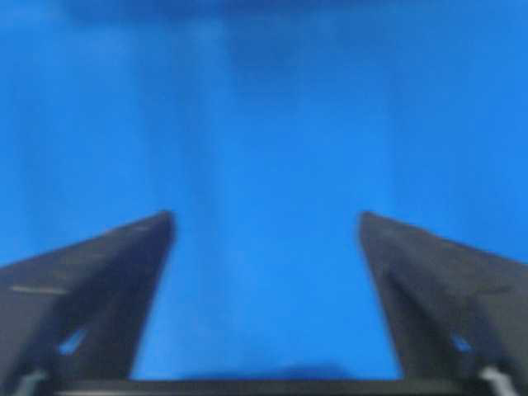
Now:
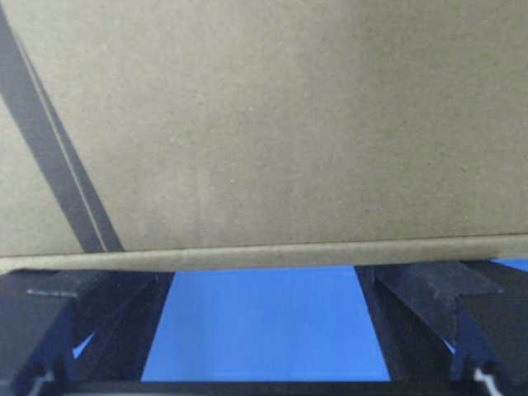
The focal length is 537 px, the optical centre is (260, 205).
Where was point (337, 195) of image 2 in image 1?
out of view
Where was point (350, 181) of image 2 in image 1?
out of view
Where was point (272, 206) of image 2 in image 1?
out of view
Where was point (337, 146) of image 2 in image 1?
out of view
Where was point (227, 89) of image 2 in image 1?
out of view
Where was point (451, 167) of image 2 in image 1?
out of view
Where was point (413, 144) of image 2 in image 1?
out of view
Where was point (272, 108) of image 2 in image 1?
out of view
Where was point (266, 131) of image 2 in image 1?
out of view
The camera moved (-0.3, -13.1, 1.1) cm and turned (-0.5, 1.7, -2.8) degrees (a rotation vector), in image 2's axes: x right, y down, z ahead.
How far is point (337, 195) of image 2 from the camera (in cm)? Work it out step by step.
Same point in image 1: out of view, so can't triangulate
Depth by eye: about 9.9 cm
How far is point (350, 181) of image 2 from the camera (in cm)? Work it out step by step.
Same point in image 1: out of view, so can't triangulate
Depth by eye: about 9.8 cm
